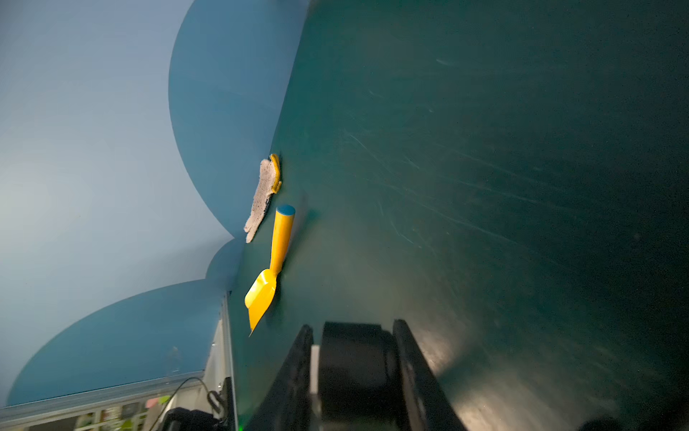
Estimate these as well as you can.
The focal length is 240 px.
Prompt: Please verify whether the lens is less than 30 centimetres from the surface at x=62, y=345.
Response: no

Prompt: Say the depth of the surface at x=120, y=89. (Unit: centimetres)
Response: Depth: 42.5 centimetres.

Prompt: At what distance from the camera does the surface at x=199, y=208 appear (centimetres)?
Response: The depth is 55.9 centimetres.

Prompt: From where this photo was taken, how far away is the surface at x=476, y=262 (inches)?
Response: Roughly 5.4 inches from the viewpoint.

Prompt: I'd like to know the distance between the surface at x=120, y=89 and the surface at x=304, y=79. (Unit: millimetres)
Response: They're about 325 millimetres apart.

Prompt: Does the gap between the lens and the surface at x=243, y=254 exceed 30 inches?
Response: no

